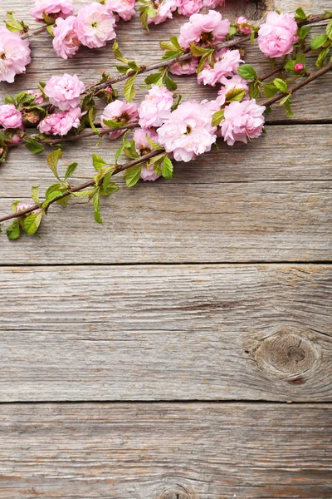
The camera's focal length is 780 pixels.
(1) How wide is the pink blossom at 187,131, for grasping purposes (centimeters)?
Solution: Approx. 4 centimeters
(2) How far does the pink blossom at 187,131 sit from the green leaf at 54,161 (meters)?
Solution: Approx. 0.09 meters
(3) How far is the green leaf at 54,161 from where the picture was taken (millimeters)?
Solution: Approx. 497 millimeters
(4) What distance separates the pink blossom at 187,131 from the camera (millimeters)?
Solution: Approx. 494 millimeters
